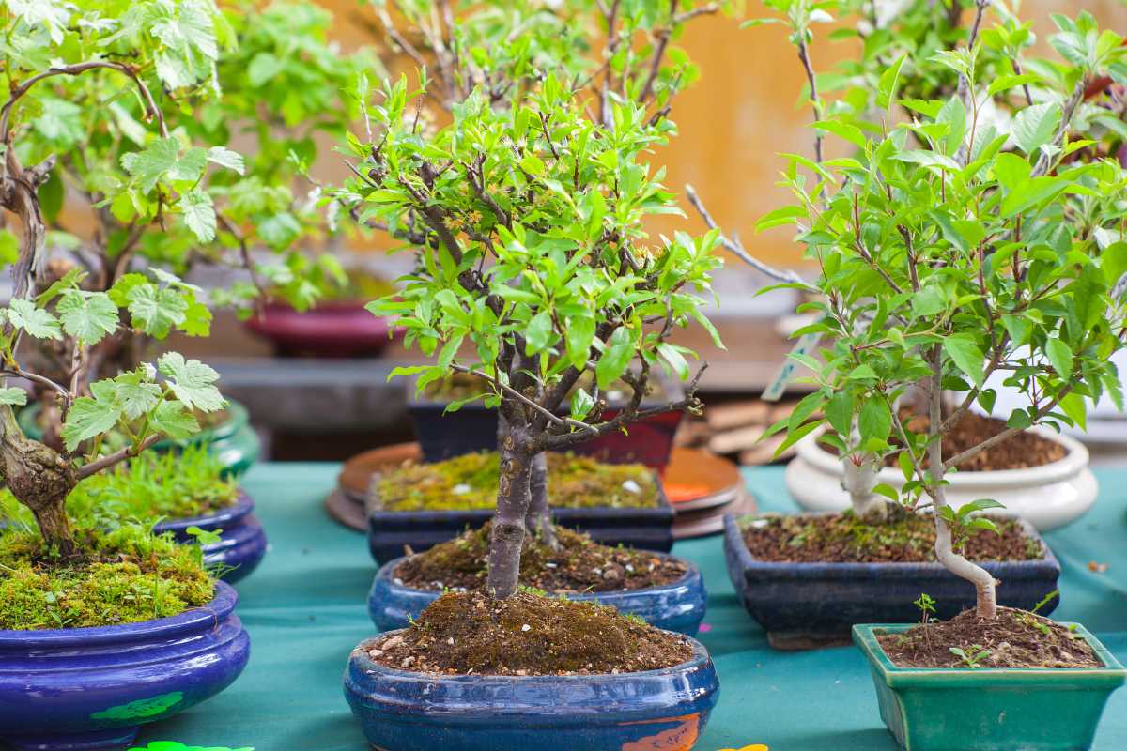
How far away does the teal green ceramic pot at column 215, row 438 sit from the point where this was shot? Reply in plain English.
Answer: Somewhere near 133.5 cm.
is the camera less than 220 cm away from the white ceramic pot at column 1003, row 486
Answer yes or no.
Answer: yes
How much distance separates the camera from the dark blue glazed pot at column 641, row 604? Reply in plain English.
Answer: I'd estimate 102.2 cm.
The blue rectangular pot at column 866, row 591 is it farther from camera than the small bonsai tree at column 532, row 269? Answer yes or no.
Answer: yes
